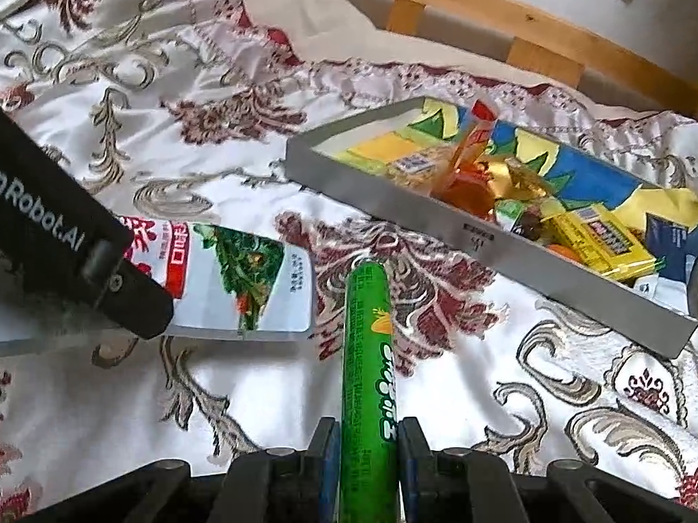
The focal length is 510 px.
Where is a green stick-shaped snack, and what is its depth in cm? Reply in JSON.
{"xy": [368, 423], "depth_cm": 14.3}
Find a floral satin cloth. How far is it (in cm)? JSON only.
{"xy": [144, 76], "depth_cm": 45.2}
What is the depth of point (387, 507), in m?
0.126
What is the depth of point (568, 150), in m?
0.527
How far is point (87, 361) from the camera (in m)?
0.213
